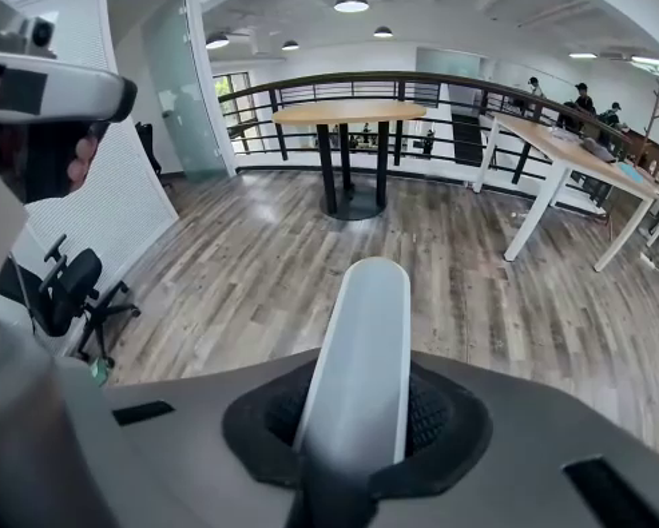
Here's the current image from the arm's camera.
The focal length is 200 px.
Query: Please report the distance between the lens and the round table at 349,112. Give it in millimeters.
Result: 847 mm
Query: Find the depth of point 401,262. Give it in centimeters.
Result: 112.6 cm
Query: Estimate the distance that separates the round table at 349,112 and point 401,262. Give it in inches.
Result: 34.1 in
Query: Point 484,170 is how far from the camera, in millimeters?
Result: 1318 mm
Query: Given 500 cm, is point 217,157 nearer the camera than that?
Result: yes
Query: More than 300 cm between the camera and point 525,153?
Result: no
